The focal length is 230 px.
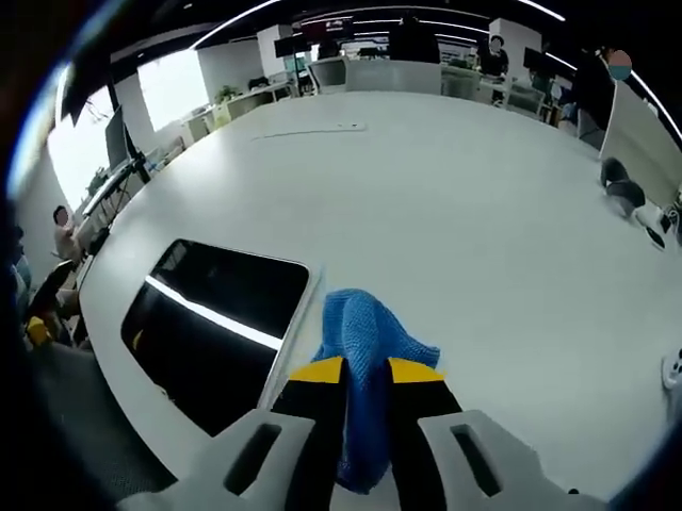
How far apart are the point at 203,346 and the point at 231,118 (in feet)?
13.703

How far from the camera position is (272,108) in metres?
0.804

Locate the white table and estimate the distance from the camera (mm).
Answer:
[448, 214], 213 mm

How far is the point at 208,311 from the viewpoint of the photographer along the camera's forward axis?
0.160m

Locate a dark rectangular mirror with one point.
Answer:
(214, 319)

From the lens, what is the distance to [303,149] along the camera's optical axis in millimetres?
362

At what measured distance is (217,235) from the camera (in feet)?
0.757

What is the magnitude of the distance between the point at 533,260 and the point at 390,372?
17.6 cm

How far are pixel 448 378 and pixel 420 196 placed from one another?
7.34 inches

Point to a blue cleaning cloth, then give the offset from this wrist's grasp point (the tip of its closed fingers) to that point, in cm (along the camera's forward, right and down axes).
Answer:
(369,350), offset (-2.4, -0.4, -1.0)

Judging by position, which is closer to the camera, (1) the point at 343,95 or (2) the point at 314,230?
(2) the point at 314,230

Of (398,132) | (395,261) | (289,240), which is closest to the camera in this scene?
(395,261)

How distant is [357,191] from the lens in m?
0.252

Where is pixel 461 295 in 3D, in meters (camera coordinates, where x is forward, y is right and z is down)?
(0.154, 0.080, 0.028)

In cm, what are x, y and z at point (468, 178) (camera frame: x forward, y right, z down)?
(25.7, 15.0, -10.6)

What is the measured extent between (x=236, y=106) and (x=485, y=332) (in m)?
4.375

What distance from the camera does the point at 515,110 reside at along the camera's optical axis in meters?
1.519

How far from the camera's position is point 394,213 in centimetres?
22.0

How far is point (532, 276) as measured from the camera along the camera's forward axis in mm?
154
